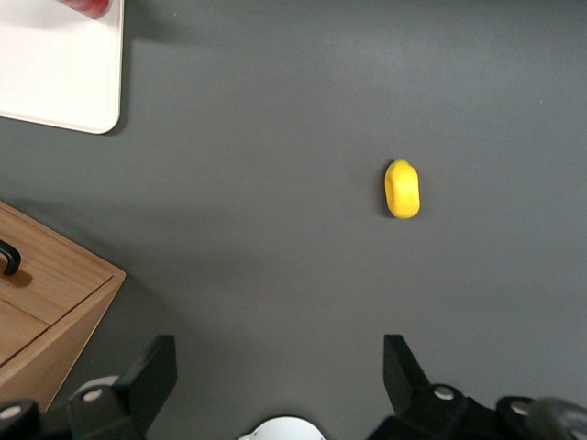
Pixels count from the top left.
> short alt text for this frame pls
Robot gripper above a grey surface with a small yellow object
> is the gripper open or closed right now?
It's open, with a wide gap between the two black fingers.
> How far is the tray at [55, 74] from me, looking through this camera, in millimetres? Use a full sentence.
The distance between the lens and the tray at [55, 74] is 482 mm.
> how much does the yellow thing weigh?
Its weight can't be told from the photo.
